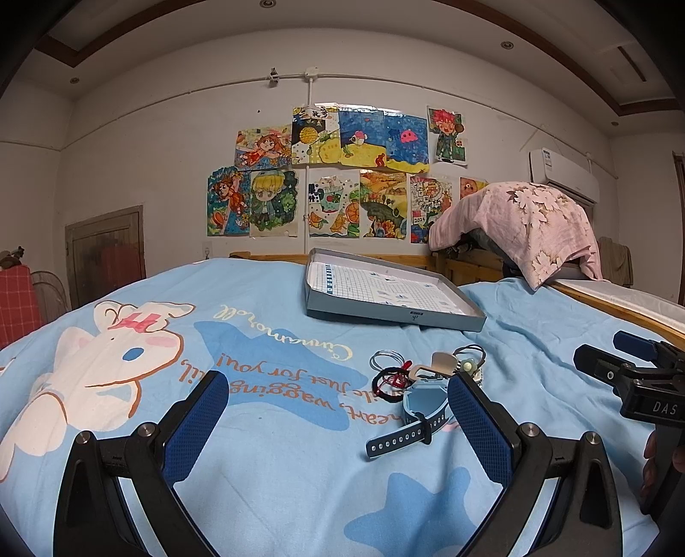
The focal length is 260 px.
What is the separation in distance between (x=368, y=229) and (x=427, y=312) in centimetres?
98.5

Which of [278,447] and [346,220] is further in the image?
[346,220]

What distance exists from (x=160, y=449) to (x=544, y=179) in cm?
196.0

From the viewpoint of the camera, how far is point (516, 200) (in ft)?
2.242

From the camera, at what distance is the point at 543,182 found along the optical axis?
47.38 inches

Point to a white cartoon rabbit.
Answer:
(98, 356)

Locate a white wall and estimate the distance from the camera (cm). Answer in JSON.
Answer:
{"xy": [140, 150], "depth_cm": 109.7}

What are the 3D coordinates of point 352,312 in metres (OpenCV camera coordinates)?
(0.022, 0.023, 0.421)

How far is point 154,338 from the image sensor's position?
235 millimetres

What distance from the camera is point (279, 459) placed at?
15.5cm

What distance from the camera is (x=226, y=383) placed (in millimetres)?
103

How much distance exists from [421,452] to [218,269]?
1.585ft

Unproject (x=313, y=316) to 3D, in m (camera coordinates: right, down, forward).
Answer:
(-0.041, 0.030, 0.434)

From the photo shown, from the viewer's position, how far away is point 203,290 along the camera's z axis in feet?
1.319

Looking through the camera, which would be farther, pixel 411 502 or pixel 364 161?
pixel 364 161

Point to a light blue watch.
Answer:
(421, 407)

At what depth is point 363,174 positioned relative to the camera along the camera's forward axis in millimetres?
1265

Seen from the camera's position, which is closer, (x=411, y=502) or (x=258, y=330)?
(x=411, y=502)

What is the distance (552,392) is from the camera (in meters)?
0.240

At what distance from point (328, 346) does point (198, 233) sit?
125.4cm
